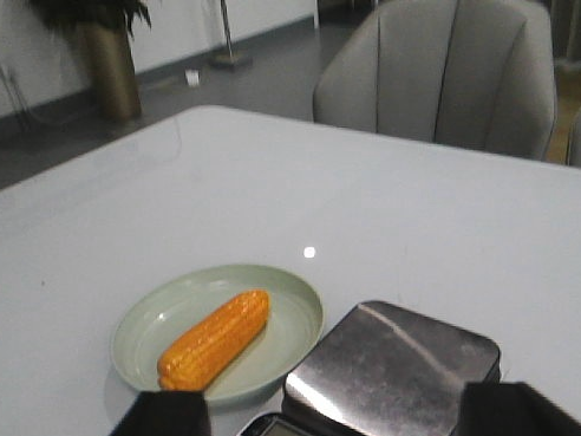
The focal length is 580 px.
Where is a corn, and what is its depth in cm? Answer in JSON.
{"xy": [201, 353], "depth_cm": 48.7}
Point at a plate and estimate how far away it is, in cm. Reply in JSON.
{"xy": [173, 307], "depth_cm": 59.9}
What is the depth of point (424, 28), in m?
1.18
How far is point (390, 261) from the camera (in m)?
0.66
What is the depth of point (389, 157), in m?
0.91
